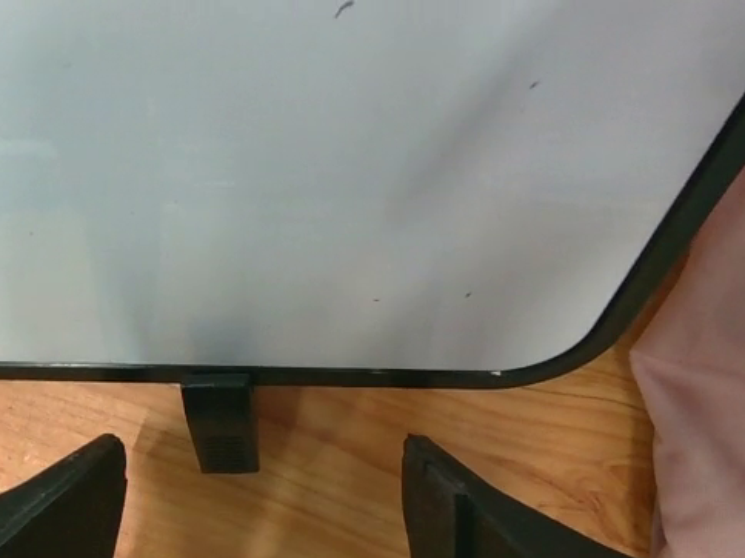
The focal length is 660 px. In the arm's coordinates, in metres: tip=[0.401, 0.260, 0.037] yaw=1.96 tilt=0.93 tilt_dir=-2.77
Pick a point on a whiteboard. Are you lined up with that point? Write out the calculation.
Whiteboard: pixel (120, 183)
Going straight down, the gripper lands at: (263, 449)
Offset right in the image ≈ -0.021 m
Offset up in the image ≈ 0.044 m
Image right, in the arm's axes = (cos(yaw), sin(yaw)) = (cos(1.96), sin(1.96)) = (-0.379, 0.925)
Image up, in the arm's axes = (-sin(yaw), cos(yaw)) = (-0.925, -0.379)
Move = offset right × image right + offset up × image up = -0.021 × (-0.379, 0.925) + 0.044 × (-0.925, -0.379) = (-0.033, -0.036) m
New position = tip + move = (0.401, 0.260) + (-0.033, -0.036) = (0.368, 0.224) m
Length of the move = √((-0.033)² + (-0.036)²) = 0.049 m
Lined up (within 0.02 m)? 0.049 ≥ 0.02, so no
